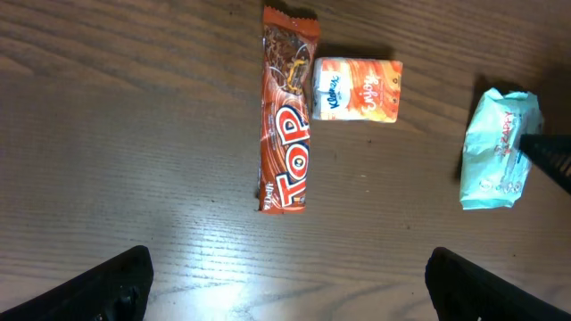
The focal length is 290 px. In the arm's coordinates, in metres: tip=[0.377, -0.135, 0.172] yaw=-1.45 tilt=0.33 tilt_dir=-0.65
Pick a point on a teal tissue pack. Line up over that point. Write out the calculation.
Teal tissue pack: at (496, 165)
Going straight down, the gripper lands at: (241, 155)
Error right in the image ≈ 0.260 m
Error up in the image ≈ -0.012 m
Image right, in the arm's axes = (cos(yaw), sin(yaw)) = (cos(-1.45), sin(-1.45)) = (0.121, -0.993)
Image up, in the arm's axes = (-sin(yaw), cos(yaw)) = (0.993, 0.121)
Move = error right × image right + error up × image up = 0.260 × (0.121, -0.993) + (-0.012) × (0.993, 0.121) = (0.020, -0.260) m
Goal = tip + move = (0.377, -0.135) + (0.020, -0.260) = (0.397, -0.395) m
Distance to move = √(0.020² + (-0.260)²) = 0.261 m
Lined up to begin with (within 0.02 m)? 0.261 ≥ 0.02, so no
